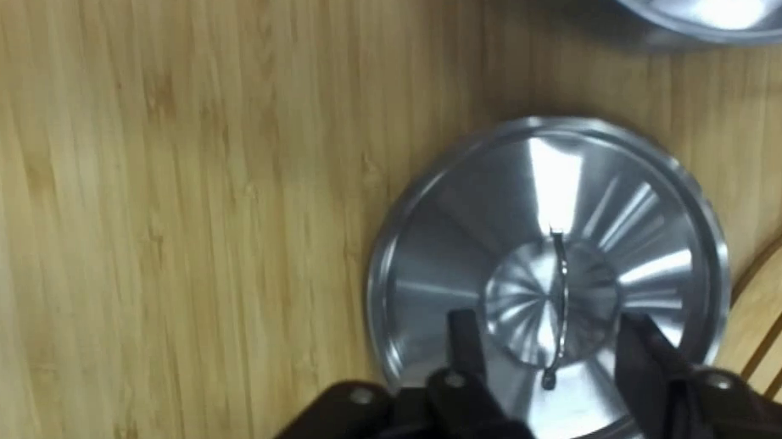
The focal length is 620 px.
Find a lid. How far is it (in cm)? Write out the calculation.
Location: (433, 247)
Edges: (394, 204), (715, 355)
Span in pixels = √((715 - 394)² + (355 - 204)²) = 355 px
Actual span ≈ 12.0 cm
Distance = focal length × actual span / span in pixels = 620 × 12.0 / 355 = 21.0 cm
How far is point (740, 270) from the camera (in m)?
0.215
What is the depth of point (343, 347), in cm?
21.5
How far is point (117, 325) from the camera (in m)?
0.210
